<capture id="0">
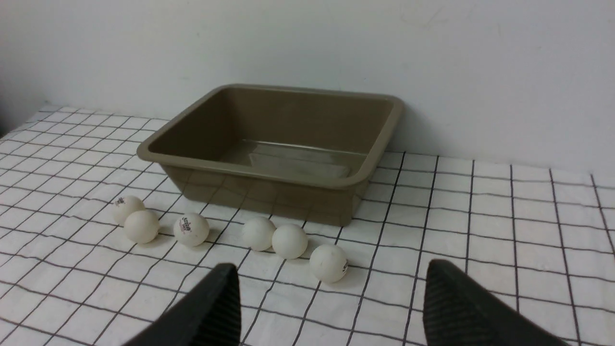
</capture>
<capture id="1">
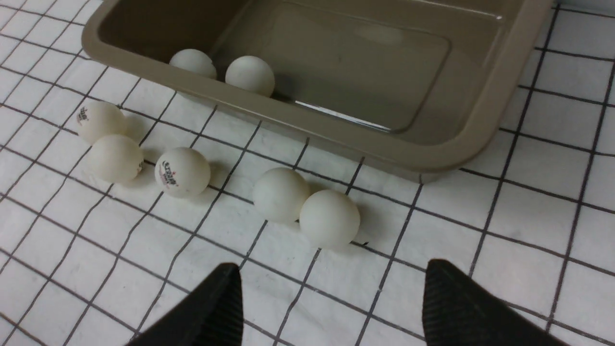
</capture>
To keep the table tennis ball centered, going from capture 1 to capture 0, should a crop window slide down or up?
down

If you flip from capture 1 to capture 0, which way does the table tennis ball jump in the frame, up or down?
down

